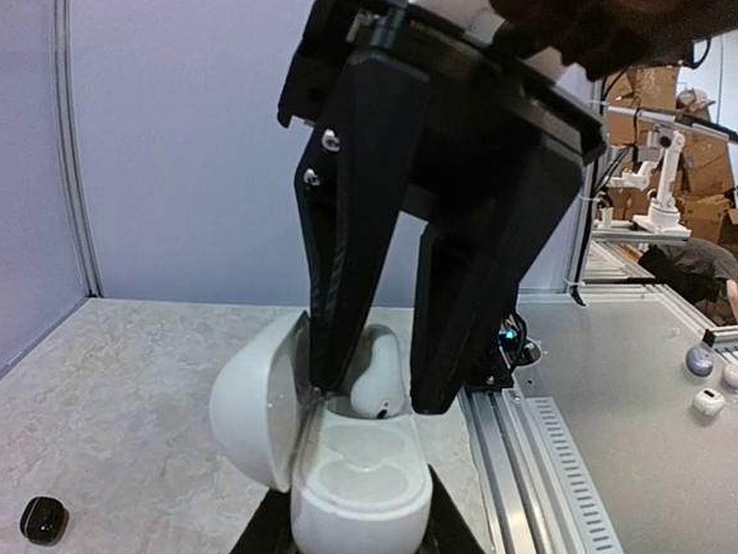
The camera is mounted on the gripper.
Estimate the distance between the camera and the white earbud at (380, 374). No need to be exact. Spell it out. Ten centimetres
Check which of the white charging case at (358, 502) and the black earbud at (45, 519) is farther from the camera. The black earbud
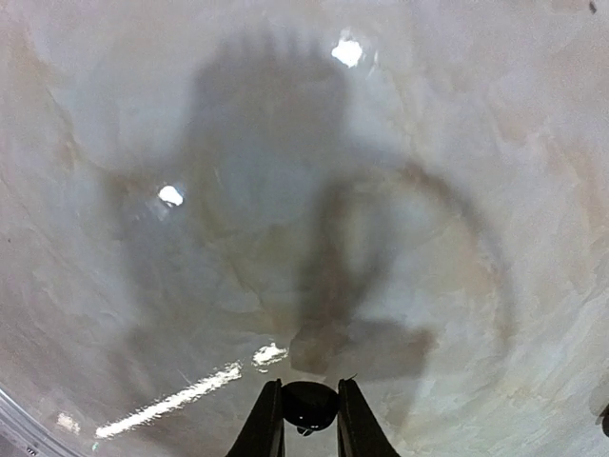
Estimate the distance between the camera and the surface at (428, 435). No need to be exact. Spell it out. Thirteen centimetres
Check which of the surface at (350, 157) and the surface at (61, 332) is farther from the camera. The surface at (61, 332)
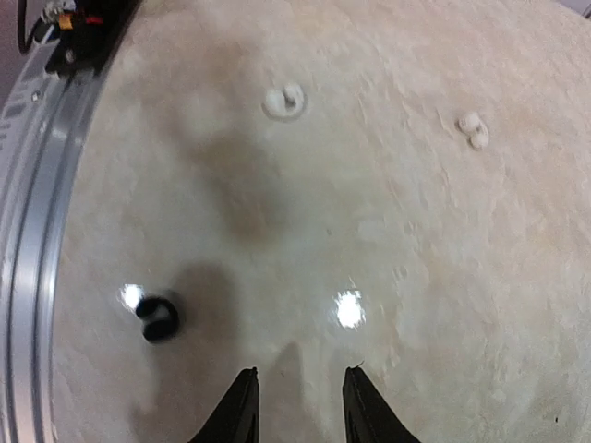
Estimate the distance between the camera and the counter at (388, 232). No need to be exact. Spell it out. Eighteen centimetres
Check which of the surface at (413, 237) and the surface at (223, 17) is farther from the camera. The surface at (223, 17)
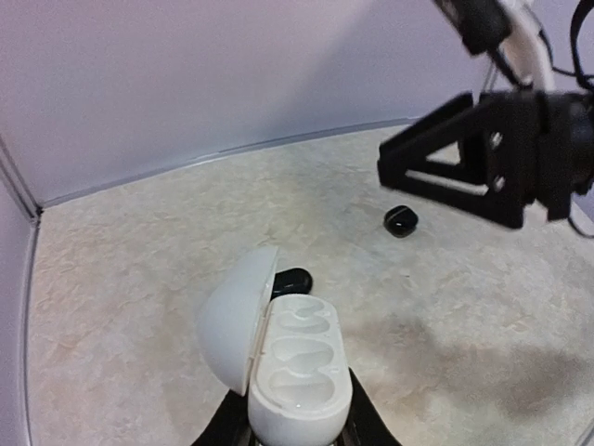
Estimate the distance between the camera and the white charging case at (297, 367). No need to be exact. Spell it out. Seven centimetres
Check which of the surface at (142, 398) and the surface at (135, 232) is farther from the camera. The surface at (135, 232)
